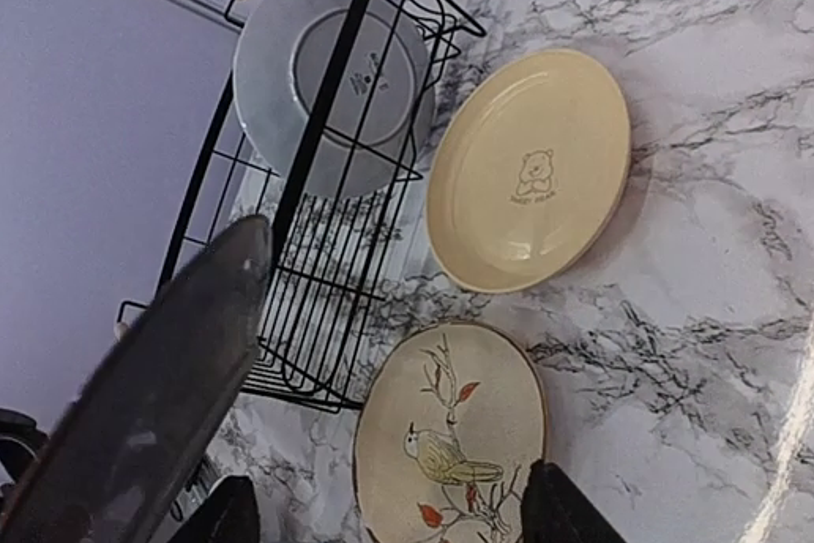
If an object sitting exactly at the photo's centre swapped places with the pale yellow plate at (533,157), which way would that object move, right or left?
right
Imagine arms parked at each side of the frame. Which arm, left or right, would need to stretch less to reach the pale yellow plate at (533,157)?
right
